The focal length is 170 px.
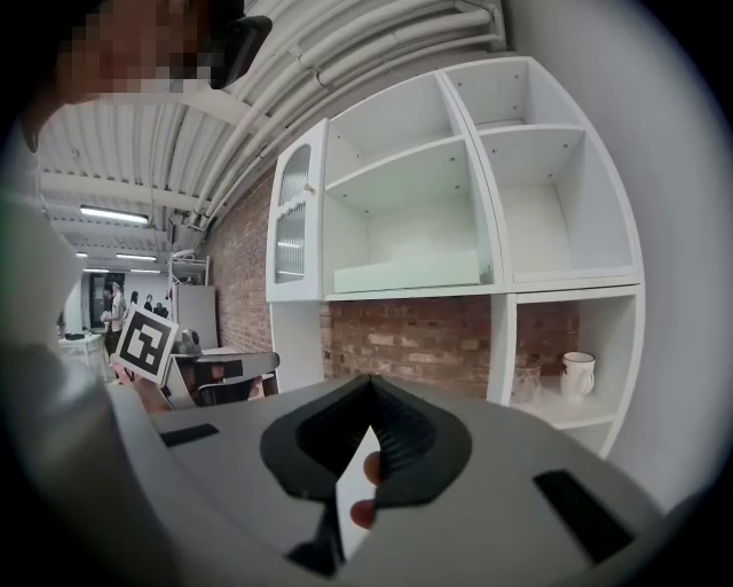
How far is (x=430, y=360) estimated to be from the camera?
609 millimetres

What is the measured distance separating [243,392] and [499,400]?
0.419 metres

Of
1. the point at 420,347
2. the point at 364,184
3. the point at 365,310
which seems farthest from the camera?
the point at 365,310

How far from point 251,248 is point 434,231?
1.540m

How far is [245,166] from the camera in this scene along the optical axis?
126.0 cm

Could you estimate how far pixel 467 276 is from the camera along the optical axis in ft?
0.889

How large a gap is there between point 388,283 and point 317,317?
21.25 inches

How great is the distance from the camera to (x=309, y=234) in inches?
17.92

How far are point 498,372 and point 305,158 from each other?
84.1cm

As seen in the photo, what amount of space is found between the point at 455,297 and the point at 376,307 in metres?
0.314

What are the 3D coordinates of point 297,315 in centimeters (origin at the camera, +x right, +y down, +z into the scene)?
(-30.6, 9.7, 69.0)

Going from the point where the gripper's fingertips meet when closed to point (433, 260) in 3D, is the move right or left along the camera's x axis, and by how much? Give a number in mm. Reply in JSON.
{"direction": "right", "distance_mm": 121}

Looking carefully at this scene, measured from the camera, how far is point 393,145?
0.587 metres

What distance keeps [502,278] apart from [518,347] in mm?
397

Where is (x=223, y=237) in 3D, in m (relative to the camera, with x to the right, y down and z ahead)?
(-1.988, -0.743, 1.889)

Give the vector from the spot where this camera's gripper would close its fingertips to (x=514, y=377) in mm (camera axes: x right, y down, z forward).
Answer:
(325, 135, 189)

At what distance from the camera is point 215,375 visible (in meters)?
0.143

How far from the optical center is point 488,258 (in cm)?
29.7

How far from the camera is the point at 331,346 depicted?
2.799 feet

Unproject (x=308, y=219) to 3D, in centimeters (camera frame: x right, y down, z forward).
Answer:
(-17.7, -20.9, 46.0)

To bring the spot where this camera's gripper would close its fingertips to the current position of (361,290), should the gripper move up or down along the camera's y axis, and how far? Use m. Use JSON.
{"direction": "up", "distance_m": 0.058}

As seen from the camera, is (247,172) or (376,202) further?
(247,172)

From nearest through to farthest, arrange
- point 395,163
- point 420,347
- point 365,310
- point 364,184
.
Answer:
point 395,163
point 364,184
point 420,347
point 365,310

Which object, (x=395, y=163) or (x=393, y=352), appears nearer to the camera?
(x=395, y=163)

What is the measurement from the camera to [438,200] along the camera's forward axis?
0.517 metres

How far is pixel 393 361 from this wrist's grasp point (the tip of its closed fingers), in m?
0.629

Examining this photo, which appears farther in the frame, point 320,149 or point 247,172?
point 247,172
